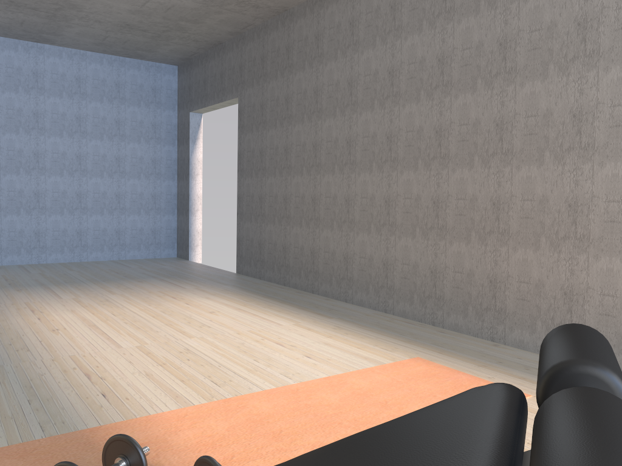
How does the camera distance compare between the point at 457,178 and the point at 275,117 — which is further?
the point at 275,117

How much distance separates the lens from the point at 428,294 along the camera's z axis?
391 centimetres

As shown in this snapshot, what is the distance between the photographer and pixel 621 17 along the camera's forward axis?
2.79m

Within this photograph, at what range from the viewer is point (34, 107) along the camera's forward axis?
6725mm

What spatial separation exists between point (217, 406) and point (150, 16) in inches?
183

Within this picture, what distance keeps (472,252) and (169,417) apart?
88.5 inches

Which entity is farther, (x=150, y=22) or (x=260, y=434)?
(x=150, y=22)

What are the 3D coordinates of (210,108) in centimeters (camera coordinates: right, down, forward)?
(-132, -163, 705)

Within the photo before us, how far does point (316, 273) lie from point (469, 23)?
2.50m

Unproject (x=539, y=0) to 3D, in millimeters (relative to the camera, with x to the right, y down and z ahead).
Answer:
(1336, -1365, 3156)

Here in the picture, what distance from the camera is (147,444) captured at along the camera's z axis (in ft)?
6.35

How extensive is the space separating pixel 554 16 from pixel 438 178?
1.22 meters

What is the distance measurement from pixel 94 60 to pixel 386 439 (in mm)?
7532

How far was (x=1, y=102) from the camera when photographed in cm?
652

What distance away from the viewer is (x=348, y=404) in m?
2.35

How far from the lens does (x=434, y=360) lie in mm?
3029

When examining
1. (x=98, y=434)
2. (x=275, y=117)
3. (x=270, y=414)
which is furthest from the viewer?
(x=275, y=117)

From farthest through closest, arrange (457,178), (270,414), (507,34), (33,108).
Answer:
(33,108), (457,178), (507,34), (270,414)

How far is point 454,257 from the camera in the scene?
371 cm

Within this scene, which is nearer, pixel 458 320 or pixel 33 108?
pixel 458 320

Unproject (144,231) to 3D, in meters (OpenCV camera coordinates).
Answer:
(-2.36, -0.02, 7.61)

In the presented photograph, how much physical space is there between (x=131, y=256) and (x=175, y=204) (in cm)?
97

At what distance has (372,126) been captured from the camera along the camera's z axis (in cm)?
436
